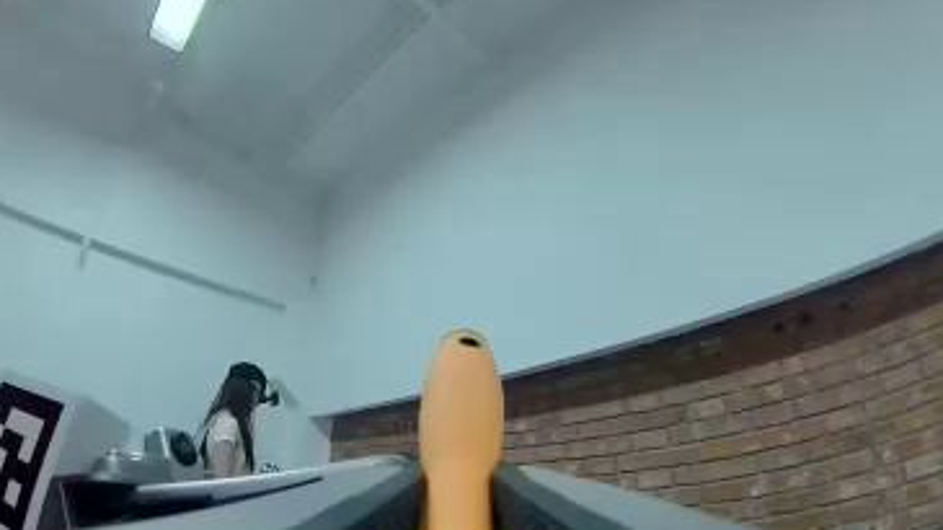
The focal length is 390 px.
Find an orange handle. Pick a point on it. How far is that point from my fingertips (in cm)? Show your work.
Where the fingertips would meet: at (434, 460), depth: about 10.7 cm
Orange handle: at (461, 417), depth: about 11.1 cm
Ahead = object depth - fingertip depth = 11.1 - 10.7 = 0.4 cm
Right of the fingertips: about 0.8 cm
Down from the fingertips: about -1.2 cm
Distance = sqrt(ahead^2 + right^2 + down^2) = sqrt(0.4^2 + 0.8^2 + (-1.2)^2) = 1.5 cm
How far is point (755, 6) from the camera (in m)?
1.077
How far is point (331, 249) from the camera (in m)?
2.721
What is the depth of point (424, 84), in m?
2.261
